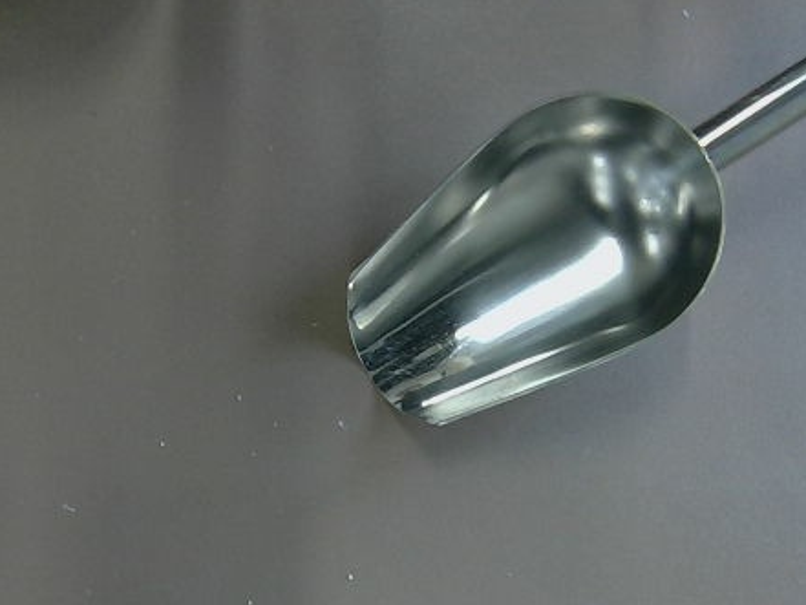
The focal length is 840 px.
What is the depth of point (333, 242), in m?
0.35
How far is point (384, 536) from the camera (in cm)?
34.5
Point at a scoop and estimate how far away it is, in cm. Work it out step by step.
Position in the image: (540, 247)
Endpoints: (604, 95), (703, 285)
Size in the image = √((703 - 604)² + (285 - 95)²) = 214 px
Real size ≈ 7.9 cm
Depth = focal length · real size / size in the image = 840 · 7.9 / 214 = 31.0 cm
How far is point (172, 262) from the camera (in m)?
0.35
